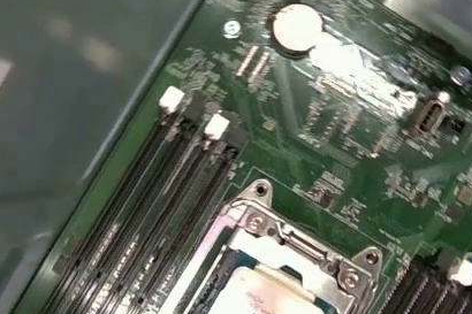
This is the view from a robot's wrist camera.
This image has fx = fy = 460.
the round coin battery aperture needed	2.2 cm
estimated depth of the motherboard socket	19.1 cm
est. distance the motherboard socket at [359, 269] to the cpu at [267, 299]	4.1 cm
